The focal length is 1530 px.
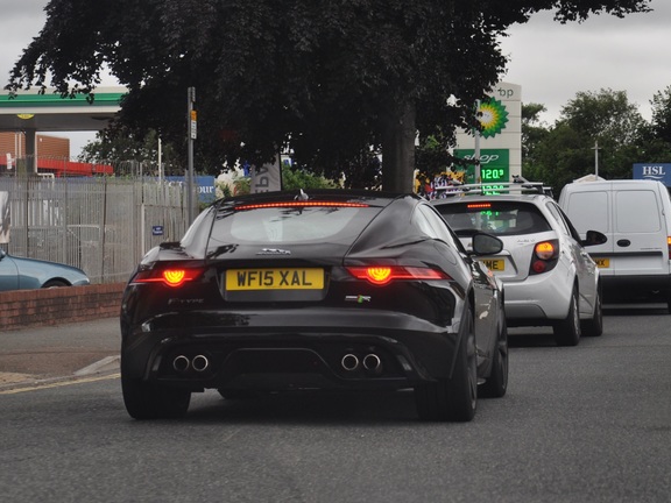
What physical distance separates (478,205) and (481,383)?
18.6ft

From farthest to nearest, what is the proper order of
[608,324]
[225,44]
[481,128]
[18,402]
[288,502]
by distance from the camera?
[481,128]
[225,44]
[608,324]
[18,402]
[288,502]

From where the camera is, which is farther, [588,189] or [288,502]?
[588,189]

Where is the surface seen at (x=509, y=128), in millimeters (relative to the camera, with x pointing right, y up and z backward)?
(5791, 4086, -51045)

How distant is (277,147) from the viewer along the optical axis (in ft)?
103

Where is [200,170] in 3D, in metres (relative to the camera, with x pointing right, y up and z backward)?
(-3.05, 1.83, -34.74)

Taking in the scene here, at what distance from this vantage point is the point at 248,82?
2595cm

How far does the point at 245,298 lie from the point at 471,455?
157 centimetres

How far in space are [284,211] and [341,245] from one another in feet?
1.88

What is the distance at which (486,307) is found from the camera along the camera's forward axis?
32.0ft

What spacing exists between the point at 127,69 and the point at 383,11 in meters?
5.30

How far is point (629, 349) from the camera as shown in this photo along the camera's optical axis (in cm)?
1494

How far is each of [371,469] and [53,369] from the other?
21.6ft

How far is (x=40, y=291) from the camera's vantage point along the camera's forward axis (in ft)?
64.9

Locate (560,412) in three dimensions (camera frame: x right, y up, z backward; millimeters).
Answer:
(1346, -963, -9167)

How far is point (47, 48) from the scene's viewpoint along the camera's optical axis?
2894cm

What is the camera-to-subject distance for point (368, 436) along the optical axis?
796 cm

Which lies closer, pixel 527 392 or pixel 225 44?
pixel 527 392

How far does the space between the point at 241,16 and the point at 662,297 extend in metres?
8.66

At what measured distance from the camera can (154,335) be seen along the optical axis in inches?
324

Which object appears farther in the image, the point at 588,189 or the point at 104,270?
the point at 104,270

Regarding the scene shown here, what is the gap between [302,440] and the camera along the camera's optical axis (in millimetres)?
7730

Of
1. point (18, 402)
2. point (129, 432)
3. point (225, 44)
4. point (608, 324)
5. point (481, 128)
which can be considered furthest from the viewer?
point (481, 128)
